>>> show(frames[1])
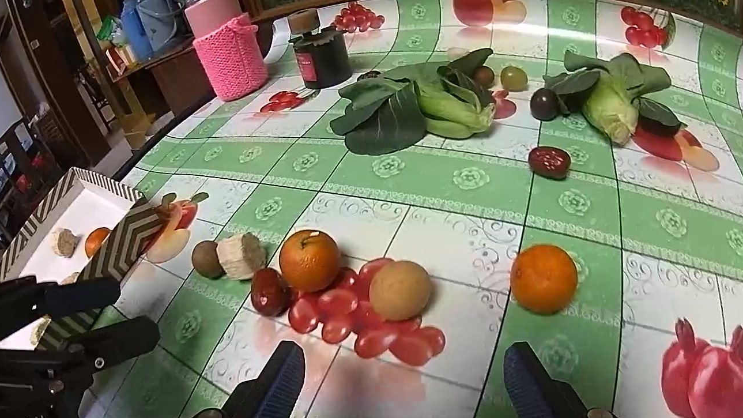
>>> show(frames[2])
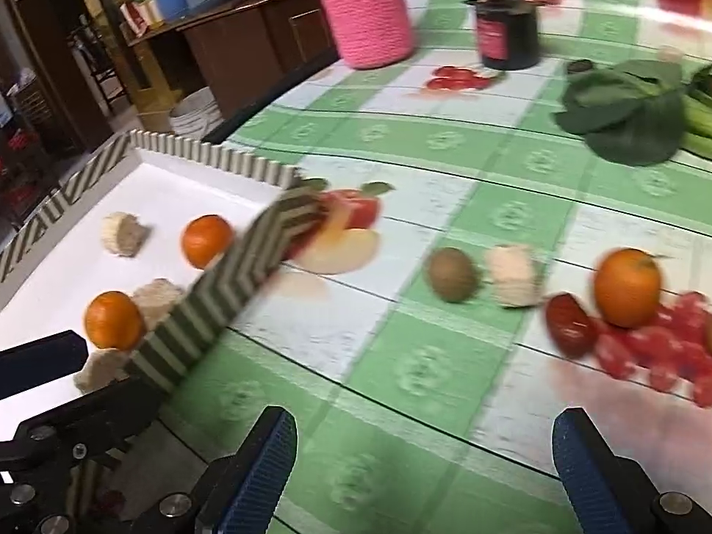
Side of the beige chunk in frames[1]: left.
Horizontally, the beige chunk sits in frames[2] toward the right.
